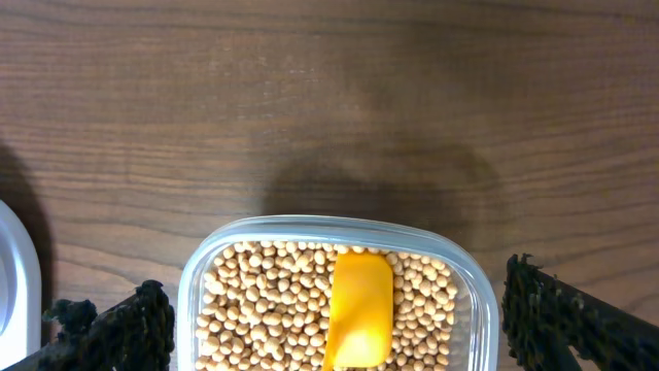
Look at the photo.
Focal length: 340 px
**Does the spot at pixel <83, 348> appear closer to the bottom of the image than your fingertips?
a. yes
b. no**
a

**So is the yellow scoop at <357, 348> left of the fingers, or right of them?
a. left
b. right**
b

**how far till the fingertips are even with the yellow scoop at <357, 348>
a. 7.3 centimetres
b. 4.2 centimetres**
b

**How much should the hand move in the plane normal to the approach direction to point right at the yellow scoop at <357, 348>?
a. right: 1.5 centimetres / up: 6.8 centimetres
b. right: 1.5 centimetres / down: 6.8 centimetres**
b

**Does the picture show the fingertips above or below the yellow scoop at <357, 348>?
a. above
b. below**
a

